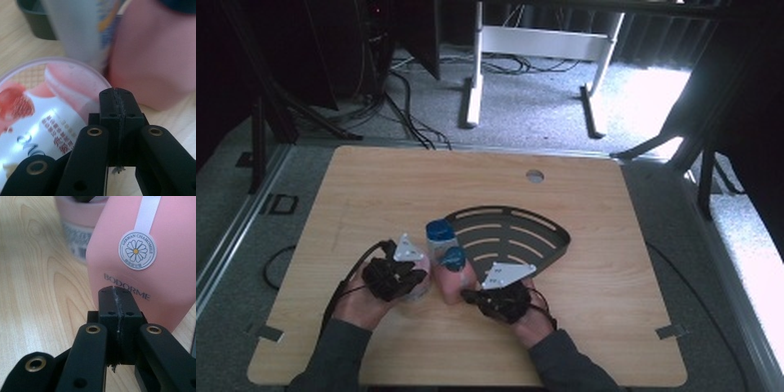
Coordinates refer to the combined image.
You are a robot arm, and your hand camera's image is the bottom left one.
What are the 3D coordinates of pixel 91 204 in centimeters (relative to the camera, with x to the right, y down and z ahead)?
(-0.5, -7.0, 13.9)

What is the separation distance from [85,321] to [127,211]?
3.85 inches

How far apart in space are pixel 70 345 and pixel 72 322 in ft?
0.068

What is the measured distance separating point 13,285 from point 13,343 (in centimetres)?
6.6

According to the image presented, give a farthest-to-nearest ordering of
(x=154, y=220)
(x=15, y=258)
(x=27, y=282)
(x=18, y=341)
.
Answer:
(x=15, y=258), (x=27, y=282), (x=18, y=341), (x=154, y=220)

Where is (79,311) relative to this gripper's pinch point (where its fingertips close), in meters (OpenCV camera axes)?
(-0.024, 0.010, 0.049)

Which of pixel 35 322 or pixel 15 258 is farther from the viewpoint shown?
pixel 15 258

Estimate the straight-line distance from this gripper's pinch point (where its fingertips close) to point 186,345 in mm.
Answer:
74

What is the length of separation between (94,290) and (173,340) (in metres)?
0.061

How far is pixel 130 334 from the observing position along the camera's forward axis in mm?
77

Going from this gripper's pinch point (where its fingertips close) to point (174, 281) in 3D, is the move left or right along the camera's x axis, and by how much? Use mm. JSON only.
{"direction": "right", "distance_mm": 29}

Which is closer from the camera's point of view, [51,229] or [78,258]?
[78,258]

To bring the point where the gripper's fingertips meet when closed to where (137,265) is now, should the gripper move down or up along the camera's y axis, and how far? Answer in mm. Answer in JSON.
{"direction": "up", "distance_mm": 21}

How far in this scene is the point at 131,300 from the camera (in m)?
0.088

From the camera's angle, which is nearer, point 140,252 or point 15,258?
point 140,252

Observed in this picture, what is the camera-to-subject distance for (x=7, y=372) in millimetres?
133

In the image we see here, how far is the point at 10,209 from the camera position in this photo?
28.6 centimetres

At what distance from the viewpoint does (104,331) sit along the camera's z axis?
69 mm

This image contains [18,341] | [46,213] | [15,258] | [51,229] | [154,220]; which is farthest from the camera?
[46,213]

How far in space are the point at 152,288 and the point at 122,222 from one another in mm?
35

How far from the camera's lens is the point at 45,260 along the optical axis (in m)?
0.205

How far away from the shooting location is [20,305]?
6.69 inches

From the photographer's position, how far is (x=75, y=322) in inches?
6.10

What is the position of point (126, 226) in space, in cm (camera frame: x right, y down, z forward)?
(1.3, -3.2, 8.4)

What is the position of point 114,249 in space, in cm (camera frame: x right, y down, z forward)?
(0.8, -2.2, 8.9)

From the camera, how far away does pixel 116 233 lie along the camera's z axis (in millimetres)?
87

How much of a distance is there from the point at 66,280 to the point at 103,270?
9.5 centimetres
